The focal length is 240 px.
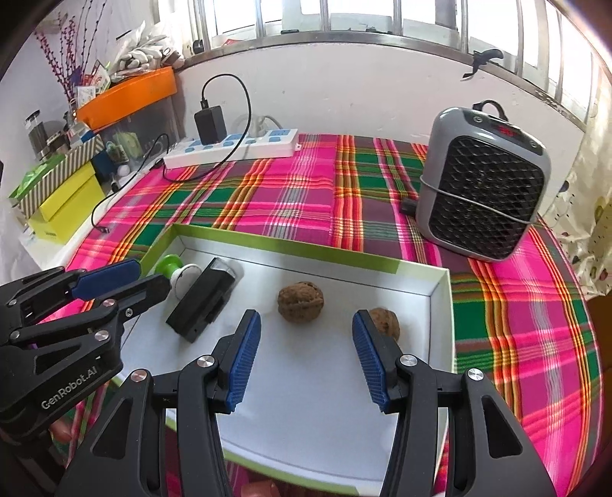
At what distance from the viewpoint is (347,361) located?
5.63 inches

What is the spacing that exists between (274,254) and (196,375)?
0.416ft

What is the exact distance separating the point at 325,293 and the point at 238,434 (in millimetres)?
121

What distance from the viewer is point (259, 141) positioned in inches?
13.53

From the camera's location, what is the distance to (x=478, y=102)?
295 millimetres

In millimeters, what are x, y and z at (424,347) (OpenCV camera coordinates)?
(84, 64, 141)

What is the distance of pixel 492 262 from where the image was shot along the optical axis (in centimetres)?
18.2

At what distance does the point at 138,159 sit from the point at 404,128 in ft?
1.93

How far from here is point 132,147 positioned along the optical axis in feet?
1.24

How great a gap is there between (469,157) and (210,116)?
0.37m

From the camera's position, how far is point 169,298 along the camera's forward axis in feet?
0.60

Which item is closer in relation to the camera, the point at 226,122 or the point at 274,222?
the point at 274,222

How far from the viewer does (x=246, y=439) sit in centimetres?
11.0

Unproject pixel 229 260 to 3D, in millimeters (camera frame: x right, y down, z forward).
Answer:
(-68, 4, 207)

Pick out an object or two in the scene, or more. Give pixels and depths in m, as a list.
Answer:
- small walnut (384, 323): 0.136 m
- big walnut (301, 302): 0.149 m

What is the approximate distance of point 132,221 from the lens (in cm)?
27.1

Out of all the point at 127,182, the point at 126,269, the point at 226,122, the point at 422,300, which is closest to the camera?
the point at 126,269

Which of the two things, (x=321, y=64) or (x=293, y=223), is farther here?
(x=321, y=64)
